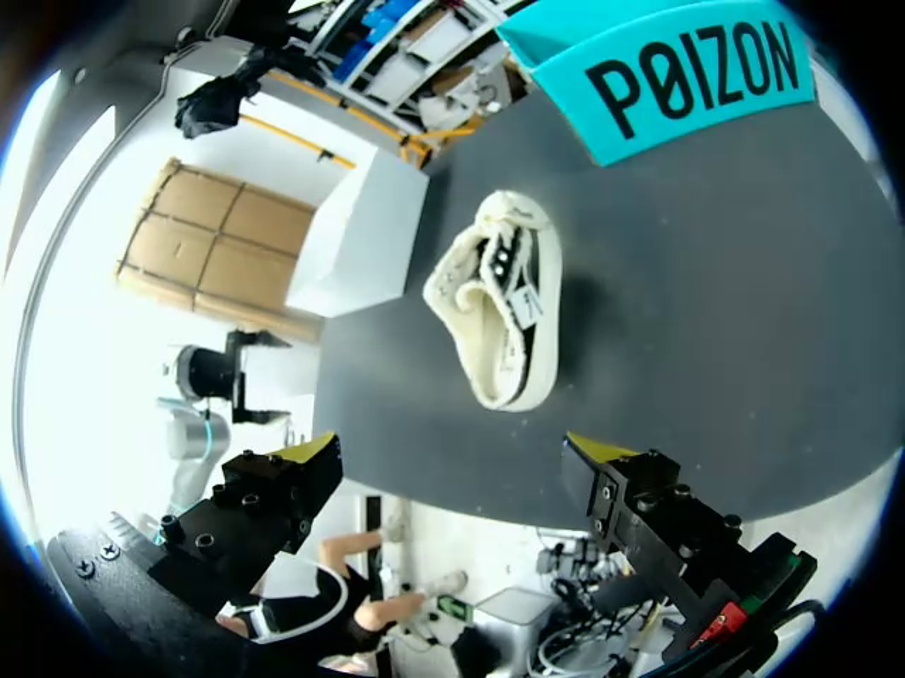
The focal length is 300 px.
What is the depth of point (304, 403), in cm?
123.9
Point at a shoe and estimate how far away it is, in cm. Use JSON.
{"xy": [501, 304], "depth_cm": 24.7}
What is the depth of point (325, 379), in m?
0.731
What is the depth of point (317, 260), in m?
0.554
